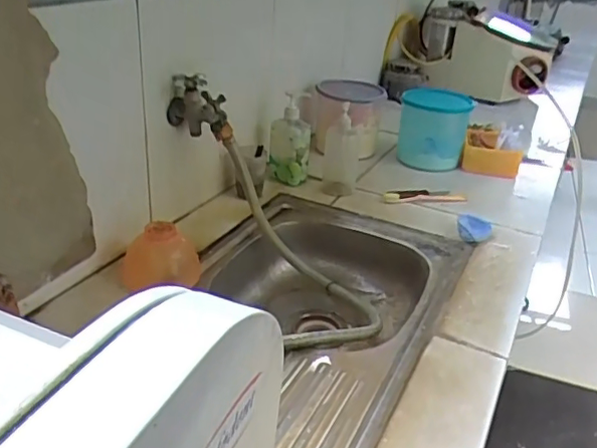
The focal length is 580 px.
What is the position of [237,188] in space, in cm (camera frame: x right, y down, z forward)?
(-12.7, -7.5, 121.2)

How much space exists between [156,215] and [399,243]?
49.1 centimetres

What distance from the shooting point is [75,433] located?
0.620 ft

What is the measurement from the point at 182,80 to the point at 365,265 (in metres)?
0.476

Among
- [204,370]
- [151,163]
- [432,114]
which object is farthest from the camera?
[432,114]

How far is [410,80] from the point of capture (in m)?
1.747

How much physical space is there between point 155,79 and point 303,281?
458 mm

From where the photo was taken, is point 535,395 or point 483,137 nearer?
point 483,137

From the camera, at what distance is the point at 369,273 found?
110.0cm

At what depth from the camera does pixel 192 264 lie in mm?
930

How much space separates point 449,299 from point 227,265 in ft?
1.218

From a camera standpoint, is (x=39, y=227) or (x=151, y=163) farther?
(x=151, y=163)

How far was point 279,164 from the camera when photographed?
4.090 ft

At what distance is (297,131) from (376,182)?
0.691 feet

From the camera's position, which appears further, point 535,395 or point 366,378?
point 535,395

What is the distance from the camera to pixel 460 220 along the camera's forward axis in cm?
110.4

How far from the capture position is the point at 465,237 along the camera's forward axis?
104.8 centimetres

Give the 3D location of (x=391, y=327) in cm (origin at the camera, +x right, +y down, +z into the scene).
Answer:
(16.4, 18.3, 102.0)

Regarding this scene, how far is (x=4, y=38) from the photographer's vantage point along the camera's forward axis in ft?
2.088

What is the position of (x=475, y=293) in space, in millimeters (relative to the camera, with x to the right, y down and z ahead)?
(281, 111, 917)

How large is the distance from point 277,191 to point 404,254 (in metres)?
0.318

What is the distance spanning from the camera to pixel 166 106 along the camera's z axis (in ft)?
3.198

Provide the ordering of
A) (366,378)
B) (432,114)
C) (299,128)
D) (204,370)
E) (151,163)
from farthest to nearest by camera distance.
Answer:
(432,114) > (299,128) > (151,163) > (366,378) > (204,370)
